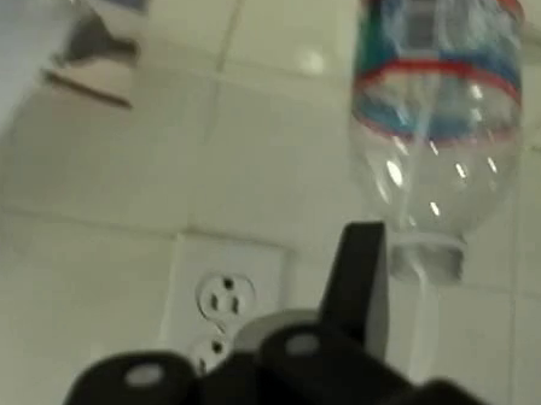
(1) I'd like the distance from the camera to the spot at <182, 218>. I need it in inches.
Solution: roughly 22.5 in
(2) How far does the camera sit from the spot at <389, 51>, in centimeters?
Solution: roughly 30.5 cm
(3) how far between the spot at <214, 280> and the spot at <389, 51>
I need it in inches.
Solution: roughly 11.2 in
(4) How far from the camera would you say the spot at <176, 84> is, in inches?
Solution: roughly 23.5 in
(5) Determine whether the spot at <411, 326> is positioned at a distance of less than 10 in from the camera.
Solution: no
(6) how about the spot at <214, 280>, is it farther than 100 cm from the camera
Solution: no
